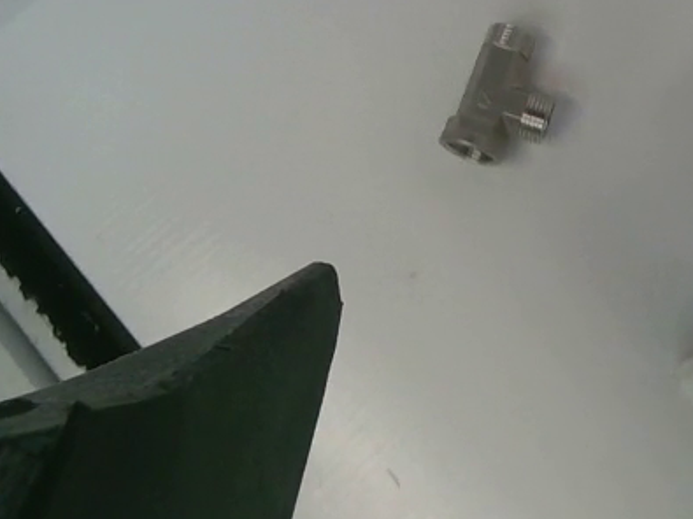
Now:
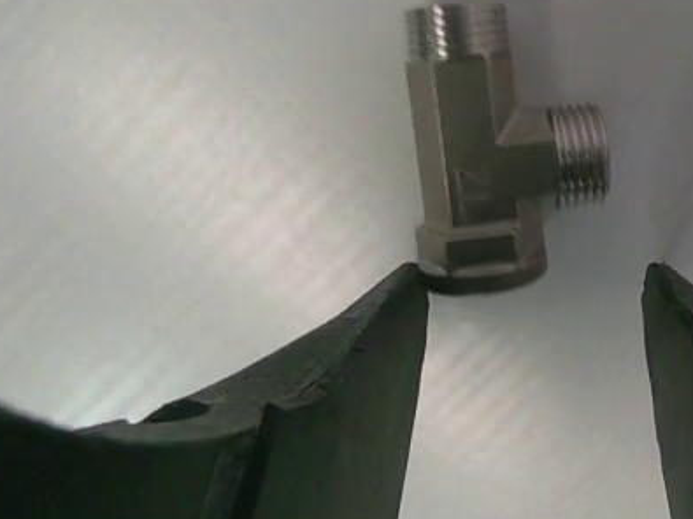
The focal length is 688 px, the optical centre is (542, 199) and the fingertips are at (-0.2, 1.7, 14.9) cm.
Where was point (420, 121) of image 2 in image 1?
[476, 66]
